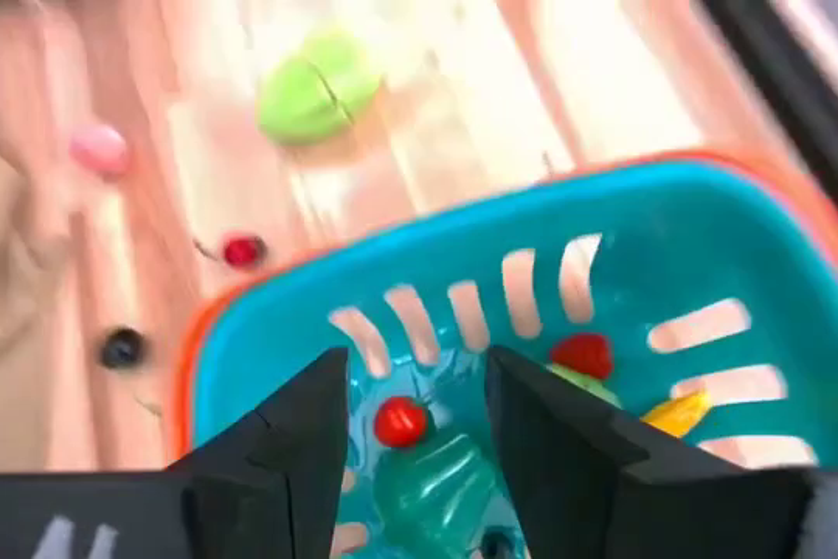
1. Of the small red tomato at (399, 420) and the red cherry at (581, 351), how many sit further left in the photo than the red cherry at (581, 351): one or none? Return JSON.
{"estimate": "one"}
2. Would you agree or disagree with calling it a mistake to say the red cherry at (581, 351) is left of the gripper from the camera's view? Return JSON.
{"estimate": "agree"}
